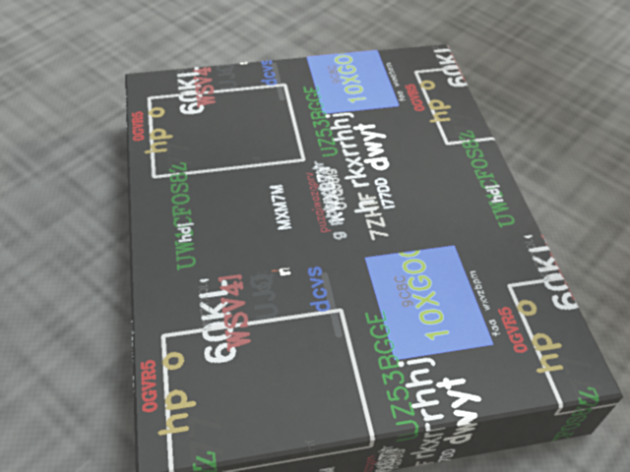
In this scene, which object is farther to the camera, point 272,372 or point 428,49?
point 428,49

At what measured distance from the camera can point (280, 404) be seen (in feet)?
0.527

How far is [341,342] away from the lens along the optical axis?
17.1cm

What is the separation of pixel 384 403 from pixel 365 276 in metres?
0.036

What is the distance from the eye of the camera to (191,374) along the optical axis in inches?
6.49

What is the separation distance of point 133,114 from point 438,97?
10.0 centimetres

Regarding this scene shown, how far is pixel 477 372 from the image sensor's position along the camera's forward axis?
16.7 cm

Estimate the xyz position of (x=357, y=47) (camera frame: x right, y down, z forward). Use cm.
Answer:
(1.8, -7.8, 28.6)

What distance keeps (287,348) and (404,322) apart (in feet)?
0.100

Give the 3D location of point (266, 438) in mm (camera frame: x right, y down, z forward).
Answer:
(-11, 46, 156)

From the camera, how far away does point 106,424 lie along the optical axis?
0.182m

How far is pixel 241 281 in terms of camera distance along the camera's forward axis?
182 mm

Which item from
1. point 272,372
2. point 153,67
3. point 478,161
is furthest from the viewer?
point 153,67

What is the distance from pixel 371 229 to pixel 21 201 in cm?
11.9

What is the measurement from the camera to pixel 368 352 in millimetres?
170

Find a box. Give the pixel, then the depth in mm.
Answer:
(340, 273), 185 mm

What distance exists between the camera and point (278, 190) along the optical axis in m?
0.203

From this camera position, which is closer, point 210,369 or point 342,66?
point 210,369
